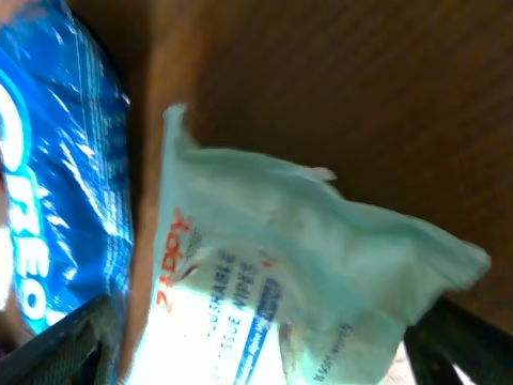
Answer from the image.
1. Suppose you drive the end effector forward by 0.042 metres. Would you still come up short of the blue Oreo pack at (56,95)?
no
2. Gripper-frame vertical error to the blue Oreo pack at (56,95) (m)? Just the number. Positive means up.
0.055
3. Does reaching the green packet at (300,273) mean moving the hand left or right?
right
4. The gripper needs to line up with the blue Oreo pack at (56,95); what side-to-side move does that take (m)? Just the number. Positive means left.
0.054
